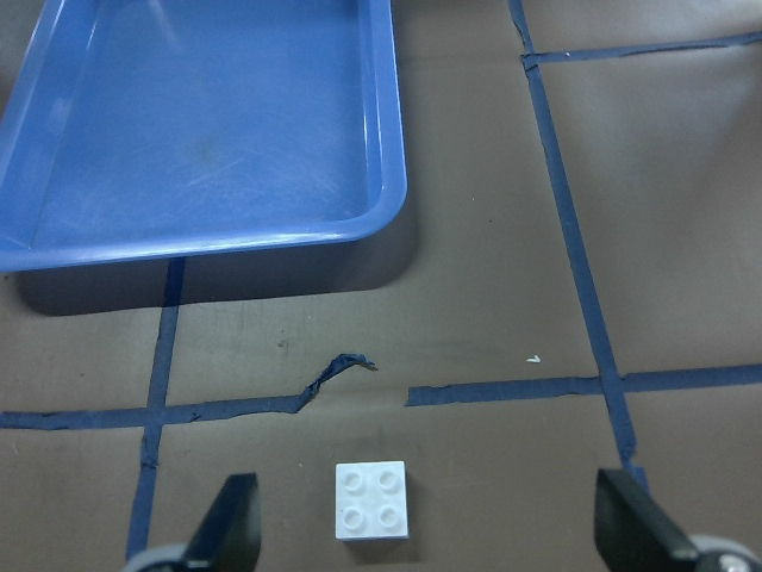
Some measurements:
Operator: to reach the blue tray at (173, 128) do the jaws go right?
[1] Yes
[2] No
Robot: [2]
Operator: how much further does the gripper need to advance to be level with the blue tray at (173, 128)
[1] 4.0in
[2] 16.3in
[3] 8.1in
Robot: [3]
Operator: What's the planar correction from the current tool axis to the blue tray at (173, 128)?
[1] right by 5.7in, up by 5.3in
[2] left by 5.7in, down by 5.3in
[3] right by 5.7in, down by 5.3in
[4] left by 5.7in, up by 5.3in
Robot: [4]
